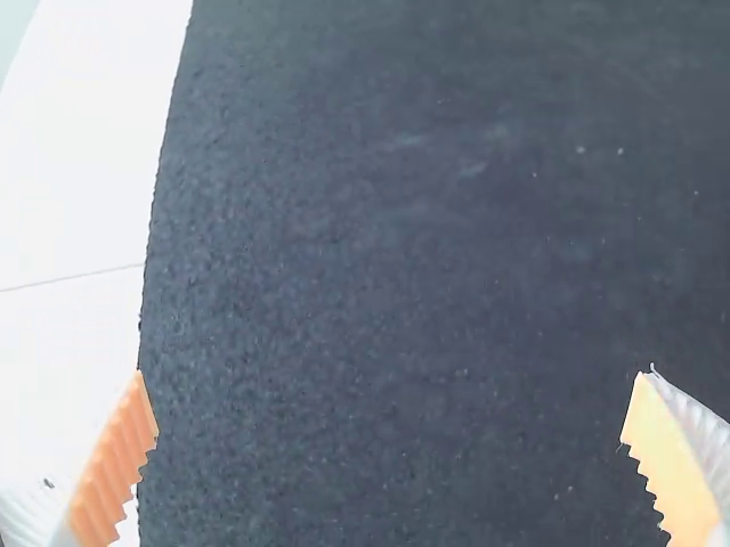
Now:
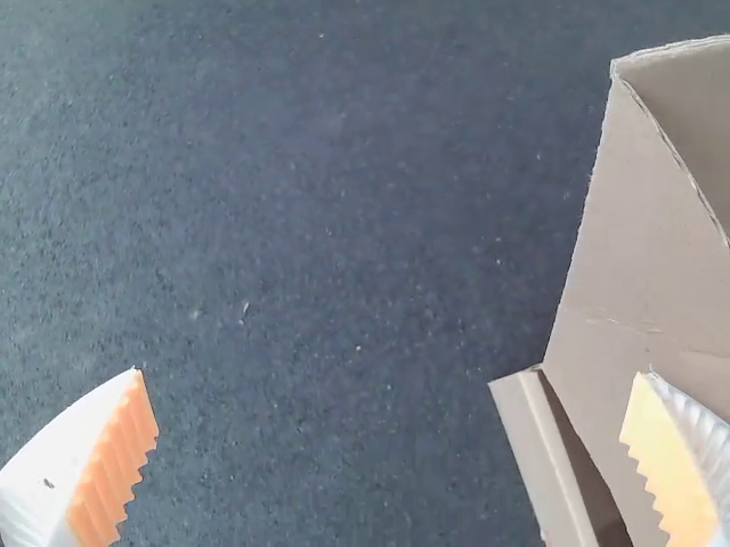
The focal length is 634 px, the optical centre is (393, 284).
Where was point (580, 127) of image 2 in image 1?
out of view
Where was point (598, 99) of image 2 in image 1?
out of view
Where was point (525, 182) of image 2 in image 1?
out of view
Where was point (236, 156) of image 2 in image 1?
[609, 63]
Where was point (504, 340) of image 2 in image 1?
out of view
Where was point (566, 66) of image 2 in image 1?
out of view
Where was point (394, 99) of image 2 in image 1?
[708, 58]
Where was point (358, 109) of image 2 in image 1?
[687, 58]
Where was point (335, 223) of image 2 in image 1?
[679, 117]
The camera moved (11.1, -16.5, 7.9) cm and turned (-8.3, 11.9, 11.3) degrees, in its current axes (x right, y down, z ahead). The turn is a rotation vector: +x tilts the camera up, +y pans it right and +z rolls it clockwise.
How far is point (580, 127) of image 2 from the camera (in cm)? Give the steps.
Match in image 1: out of view, so can't triangulate
Estimated depth: about 30.3 cm
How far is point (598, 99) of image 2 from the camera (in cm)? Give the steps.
Match in image 1: out of view, so can't triangulate
Estimated depth: about 30.7 cm
